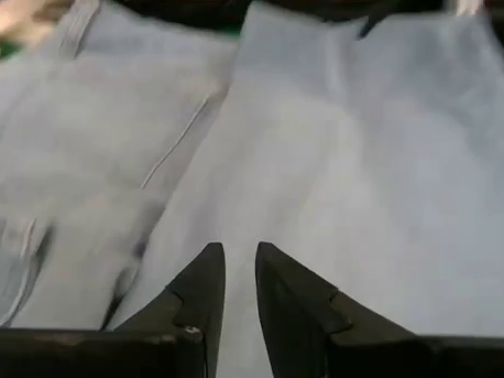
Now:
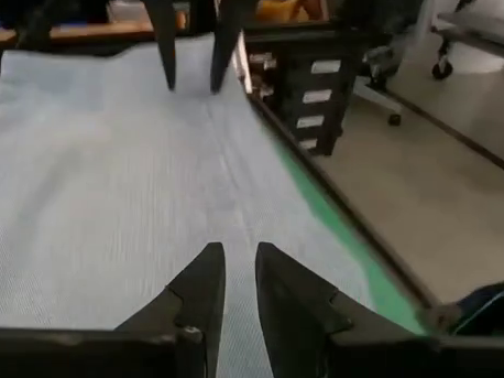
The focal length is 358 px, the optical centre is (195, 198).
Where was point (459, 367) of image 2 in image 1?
on the gripper
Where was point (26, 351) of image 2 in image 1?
on the gripper
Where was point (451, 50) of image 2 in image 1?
out of view
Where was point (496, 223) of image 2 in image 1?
out of view
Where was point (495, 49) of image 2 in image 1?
out of view
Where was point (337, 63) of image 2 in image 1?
out of view
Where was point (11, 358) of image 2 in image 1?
on the gripper
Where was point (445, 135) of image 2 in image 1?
out of view
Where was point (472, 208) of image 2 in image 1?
out of view
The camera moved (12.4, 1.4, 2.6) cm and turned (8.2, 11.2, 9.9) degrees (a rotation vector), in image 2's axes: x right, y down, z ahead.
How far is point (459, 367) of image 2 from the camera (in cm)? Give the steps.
Same point in image 1: it moves with the camera, so can't triangulate
Depth by eye ≈ 3.4 cm
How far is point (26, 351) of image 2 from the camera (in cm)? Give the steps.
Same point in image 1: it moves with the camera, so can't triangulate
Depth by eye ≈ 3.5 cm
